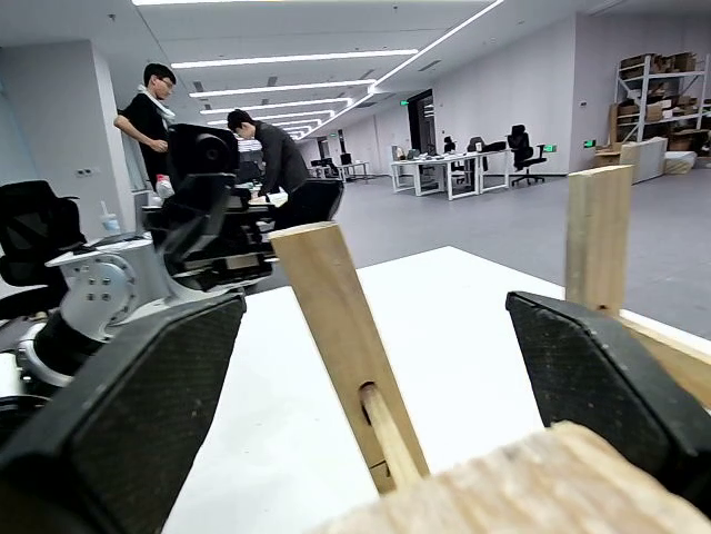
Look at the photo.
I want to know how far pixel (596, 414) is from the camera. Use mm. 62 millimetres
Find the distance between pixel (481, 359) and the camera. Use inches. 17.2 inches
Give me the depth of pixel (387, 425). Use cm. 9.6 centimetres
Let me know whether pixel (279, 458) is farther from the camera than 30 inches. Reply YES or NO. NO
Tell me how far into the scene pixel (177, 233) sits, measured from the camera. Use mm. 228 millimetres
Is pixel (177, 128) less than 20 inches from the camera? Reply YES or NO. YES
